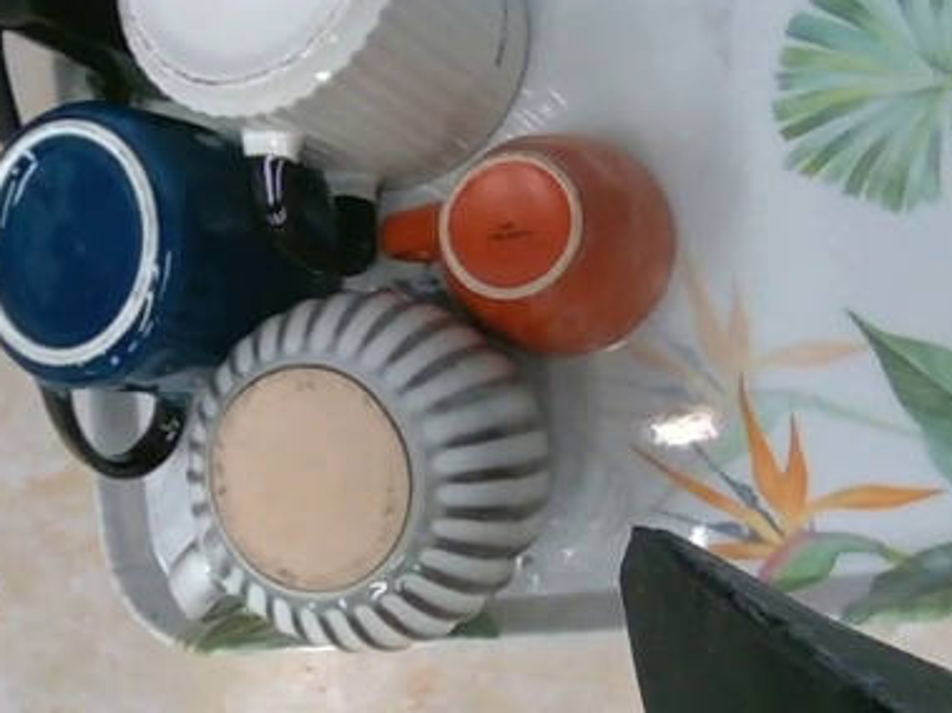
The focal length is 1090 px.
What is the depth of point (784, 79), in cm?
30.1
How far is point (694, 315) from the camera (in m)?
0.312
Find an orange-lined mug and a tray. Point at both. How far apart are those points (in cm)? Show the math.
Orange-lined mug: at (543, 234), depth ≈ 27.6 cm
Tray: at (847, 418), depth ≈ 29.4 cm
Offset across the image ≈ 9.8 cm
Depth offset = 29.4 - 27.6 = 1.8 cm
Total distance = √(offset across the image² + depth offset²) = √(9.8² + 1.8²) = 10.0 cm
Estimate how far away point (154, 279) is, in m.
0.294
